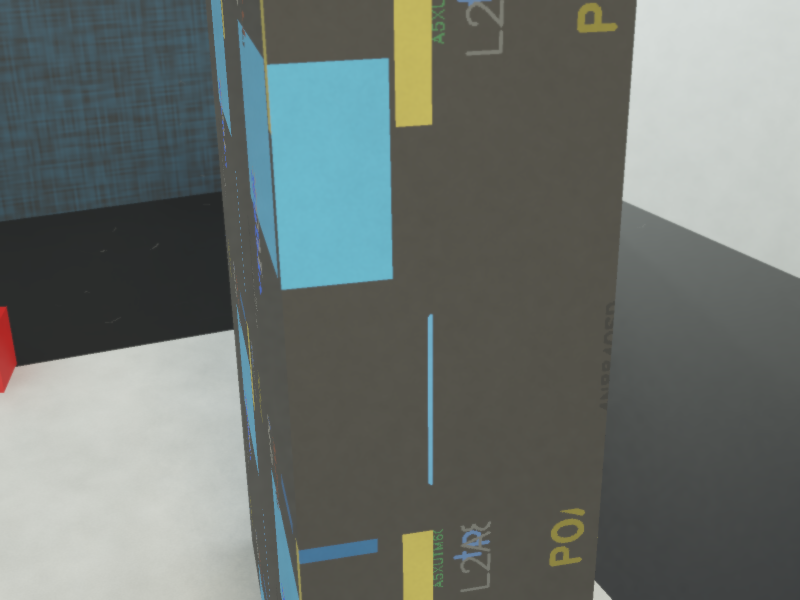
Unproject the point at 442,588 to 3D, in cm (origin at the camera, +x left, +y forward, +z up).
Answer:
(-0.8, 19.0, -5.4)

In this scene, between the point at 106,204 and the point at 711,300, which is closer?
the point at 711,300

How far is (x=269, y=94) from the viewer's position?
14.8 centimetres

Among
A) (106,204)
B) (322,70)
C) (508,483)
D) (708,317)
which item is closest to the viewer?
(322,70)

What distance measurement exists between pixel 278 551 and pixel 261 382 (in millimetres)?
40

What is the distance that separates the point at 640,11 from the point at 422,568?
2.457m

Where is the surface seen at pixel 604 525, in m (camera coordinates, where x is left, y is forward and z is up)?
(-0.082, 0.407, -0.091)

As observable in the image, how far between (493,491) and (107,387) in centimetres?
37.8

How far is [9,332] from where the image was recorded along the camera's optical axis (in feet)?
1.769

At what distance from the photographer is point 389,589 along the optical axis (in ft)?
0.613

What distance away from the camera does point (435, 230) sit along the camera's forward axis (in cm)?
16.2

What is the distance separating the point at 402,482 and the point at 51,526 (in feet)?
0.914

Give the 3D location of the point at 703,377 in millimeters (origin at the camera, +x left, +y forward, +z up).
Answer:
(-157, 524, -40)

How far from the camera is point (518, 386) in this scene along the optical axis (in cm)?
17.7

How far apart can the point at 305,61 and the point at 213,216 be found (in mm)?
653

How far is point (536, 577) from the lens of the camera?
0.194m

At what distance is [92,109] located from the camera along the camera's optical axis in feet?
2.568

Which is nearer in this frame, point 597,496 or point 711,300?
point 597,496

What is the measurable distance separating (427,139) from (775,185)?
2.504 metres

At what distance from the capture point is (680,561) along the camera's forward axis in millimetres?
385

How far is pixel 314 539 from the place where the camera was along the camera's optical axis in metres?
0.179

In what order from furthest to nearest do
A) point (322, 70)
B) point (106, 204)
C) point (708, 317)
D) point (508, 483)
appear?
point (106, 204) > point (708, 317) > point (508, 483) > point (322, 70)
